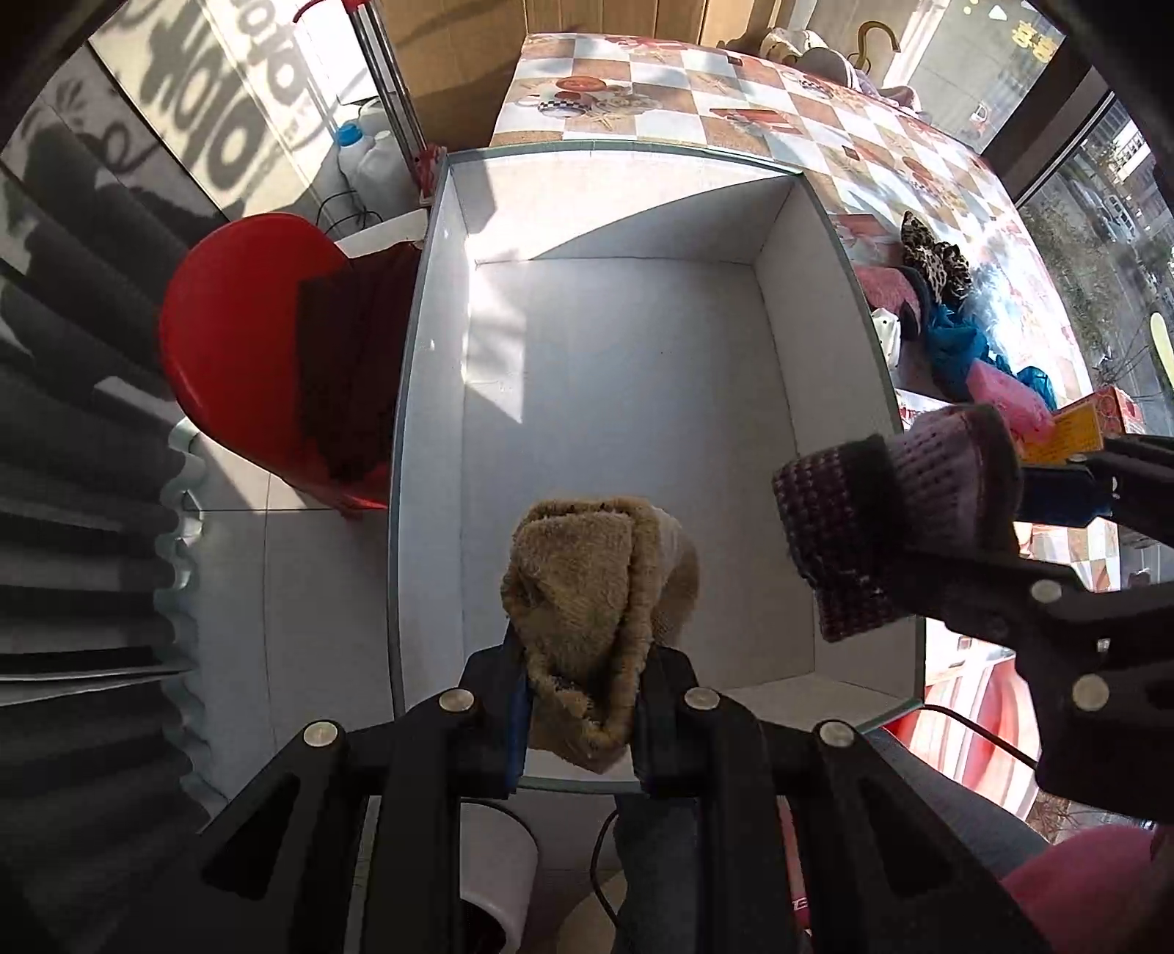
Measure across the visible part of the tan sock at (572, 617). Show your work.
True span ~ 3.4 cm
Edge pixels: (500, 588), (651, 649)
Span in pixels = sqrt((651 - 500)**2 + (649 - 588)**2) = 163 px
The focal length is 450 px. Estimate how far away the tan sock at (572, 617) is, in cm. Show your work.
Depth = focal length * true span / span in pixels = 450 * 3.4 / 163 = 9.4 cm
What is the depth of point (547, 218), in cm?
23.4
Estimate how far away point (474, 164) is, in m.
0.186
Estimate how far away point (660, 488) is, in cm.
24.5
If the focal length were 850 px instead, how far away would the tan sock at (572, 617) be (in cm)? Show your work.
Depth = focal length * true span / span in pixels = 850 * 3.4 / 163 = 17.7 cm
